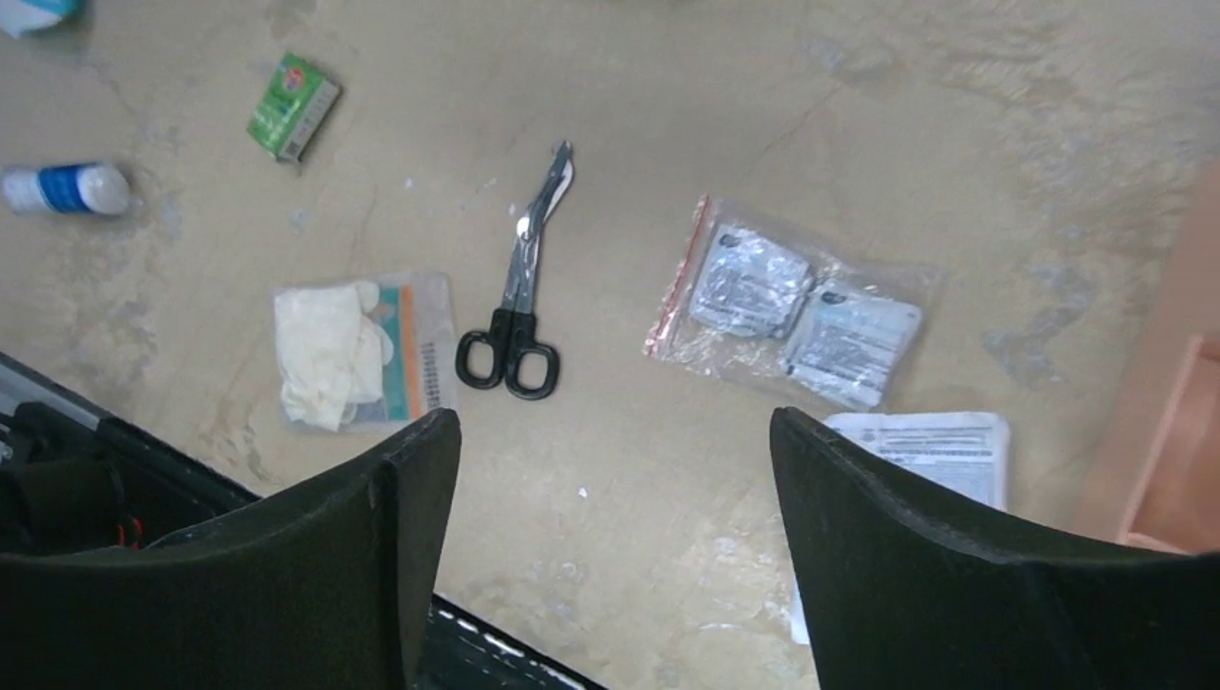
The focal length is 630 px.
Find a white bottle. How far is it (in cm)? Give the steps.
Position in the image: (87, 187)
Edge pixels: (65, 166), (65, 213)
Size in pixels = 213 - 166 = 47 px
Physical size ≈ 3.2 cm
Distance from the camera = focal length · physical size / size in pixels = 630 · 3.2 / 47 = 42.9 cm
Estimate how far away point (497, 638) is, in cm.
36.3
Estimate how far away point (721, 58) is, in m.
0.326
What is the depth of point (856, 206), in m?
0.308
